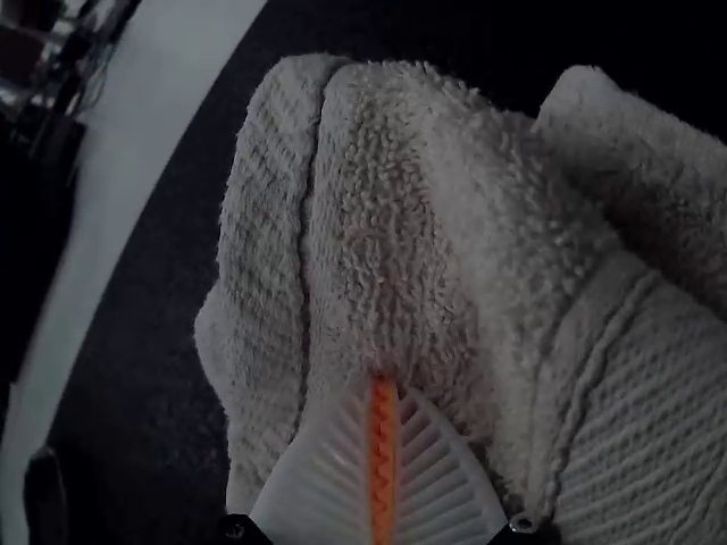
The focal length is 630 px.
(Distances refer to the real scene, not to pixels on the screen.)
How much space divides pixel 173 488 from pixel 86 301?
0.993 ft

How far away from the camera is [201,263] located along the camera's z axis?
0.252 metres

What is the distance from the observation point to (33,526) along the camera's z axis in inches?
15.33

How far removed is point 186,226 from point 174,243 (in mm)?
13

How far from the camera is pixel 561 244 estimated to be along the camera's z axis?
0.323 ft

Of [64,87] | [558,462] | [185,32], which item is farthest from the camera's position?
[64,87]

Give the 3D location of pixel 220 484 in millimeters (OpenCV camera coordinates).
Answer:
(-50, 67, 195)

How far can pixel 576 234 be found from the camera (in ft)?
0.325

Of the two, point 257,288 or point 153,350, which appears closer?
point 257,288

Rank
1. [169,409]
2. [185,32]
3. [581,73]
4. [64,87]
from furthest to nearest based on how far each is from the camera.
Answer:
[64,87] > [185,32] > [169,409] > [581,73]

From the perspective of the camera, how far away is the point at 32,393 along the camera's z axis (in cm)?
57.6

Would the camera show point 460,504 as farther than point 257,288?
No

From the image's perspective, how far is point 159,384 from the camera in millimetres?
254

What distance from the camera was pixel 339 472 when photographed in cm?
11.1

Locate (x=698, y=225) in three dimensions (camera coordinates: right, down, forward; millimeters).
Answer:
(57, -10, 96)

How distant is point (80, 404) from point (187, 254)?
6.16 inches

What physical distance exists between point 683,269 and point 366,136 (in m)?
0.067

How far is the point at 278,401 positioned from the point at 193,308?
0.386ft

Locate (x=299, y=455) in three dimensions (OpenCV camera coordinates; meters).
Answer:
(-0.014, 0.032, 0.115)

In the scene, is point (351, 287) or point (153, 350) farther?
point (153, 350)

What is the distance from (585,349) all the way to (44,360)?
1.945 feet

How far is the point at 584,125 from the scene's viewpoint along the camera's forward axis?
0.116 meters

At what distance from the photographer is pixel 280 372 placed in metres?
0.142
